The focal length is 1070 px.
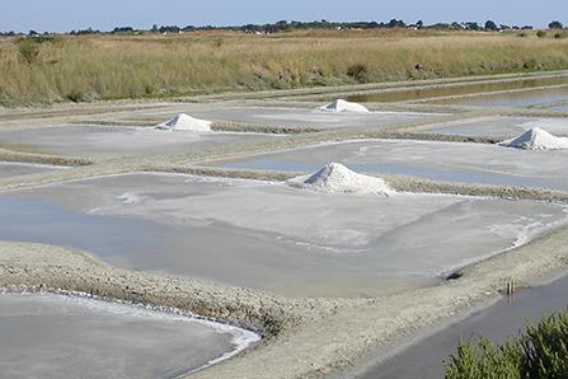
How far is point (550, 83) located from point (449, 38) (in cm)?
2750

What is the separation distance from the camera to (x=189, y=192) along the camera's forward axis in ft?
40.6

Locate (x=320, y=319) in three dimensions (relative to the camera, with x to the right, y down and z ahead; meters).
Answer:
(0.24, 0.83, 6.89)

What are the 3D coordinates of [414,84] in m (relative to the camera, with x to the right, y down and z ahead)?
(4.38, -3.51, 35.39)

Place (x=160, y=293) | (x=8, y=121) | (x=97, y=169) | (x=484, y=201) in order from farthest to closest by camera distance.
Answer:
1. (x=8, y=121)
2. (x=97, y=169)
3. (x=484, y=201)
4. (x=160, y=293)

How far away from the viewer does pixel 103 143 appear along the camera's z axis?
18.1 meters

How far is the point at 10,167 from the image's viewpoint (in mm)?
15092

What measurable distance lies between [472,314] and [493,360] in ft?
8.51

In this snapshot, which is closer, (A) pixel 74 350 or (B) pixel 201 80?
(A) pixel 74 350

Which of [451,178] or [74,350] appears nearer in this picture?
[74,350]

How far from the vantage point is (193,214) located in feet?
35.9

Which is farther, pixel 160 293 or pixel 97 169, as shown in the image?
pixel 97 169

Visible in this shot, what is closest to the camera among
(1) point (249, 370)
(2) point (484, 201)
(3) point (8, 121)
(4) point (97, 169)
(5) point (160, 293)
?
(1) point (249, 370)

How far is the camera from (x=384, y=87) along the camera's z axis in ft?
116

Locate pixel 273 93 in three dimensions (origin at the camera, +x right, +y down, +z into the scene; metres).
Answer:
(-0.30, -2.81, 31.22)

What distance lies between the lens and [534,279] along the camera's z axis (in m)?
7.87

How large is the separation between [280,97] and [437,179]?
57.0 ft

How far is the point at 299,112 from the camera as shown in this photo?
2390 centimetres

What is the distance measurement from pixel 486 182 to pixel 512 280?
517 cm

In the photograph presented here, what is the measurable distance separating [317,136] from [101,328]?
11318 mm

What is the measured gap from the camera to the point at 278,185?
41.6 ft

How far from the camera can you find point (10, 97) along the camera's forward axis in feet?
92.1

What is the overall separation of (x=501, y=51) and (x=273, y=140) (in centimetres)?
3369
